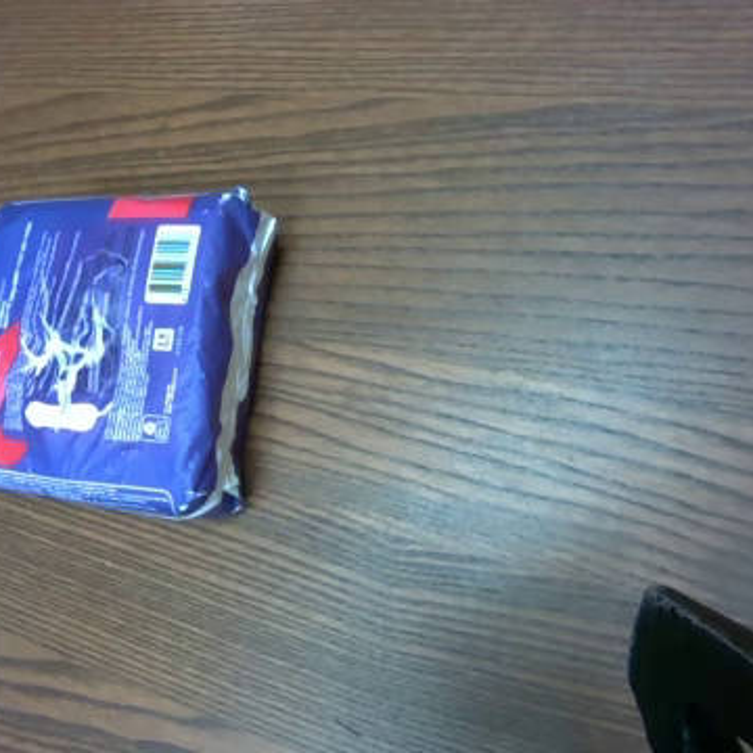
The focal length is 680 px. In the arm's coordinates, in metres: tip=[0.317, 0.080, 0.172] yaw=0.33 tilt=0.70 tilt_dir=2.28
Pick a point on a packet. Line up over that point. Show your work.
Packet: pixel (107, 346)
Where the gripper would land: (438, 558)
Error right in the picture: about -0.119 m
Error up in the picture: about 0.080 m
Picture right, in the arm's axes = (cos(yaw), sin(yaw)) = (cos(0.33), sin(0.33)) = (0.946, 0.324)
Picture up, in the arm's axes = (-sin(yaw), cos(yaw)) = (-0.324, 0.946)
Move = error right * picture right + error up * picture up = -0.119 * (0.946, 0.324) + 0.080 * (-0.324, 0.946) = (-0.138, 0.037) m
Goal = tip + move = (0.317, 0.080) + (-0.138, 0.037) = (0.179, 0.117) m
Distance to move = sqrt((-0.138)^2 + 0.037^2) = 0.143 m
Lined up before the move (within 0.02 m)? 0.143 >= 0.02, so no
